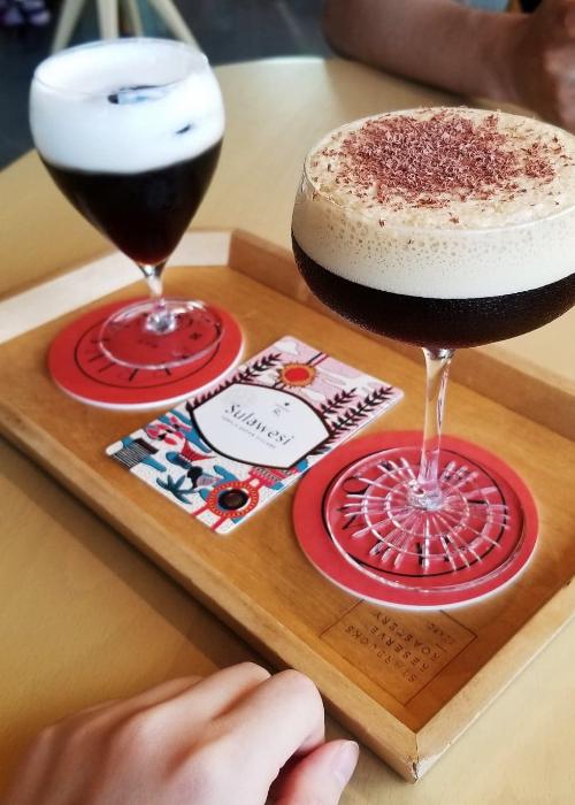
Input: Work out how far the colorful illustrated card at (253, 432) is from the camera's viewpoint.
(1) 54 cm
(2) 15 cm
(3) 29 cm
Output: (1) 54 cm
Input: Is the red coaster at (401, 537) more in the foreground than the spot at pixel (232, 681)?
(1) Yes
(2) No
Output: (2) No
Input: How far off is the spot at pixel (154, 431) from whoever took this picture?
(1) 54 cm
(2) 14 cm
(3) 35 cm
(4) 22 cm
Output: (1) 54 cm
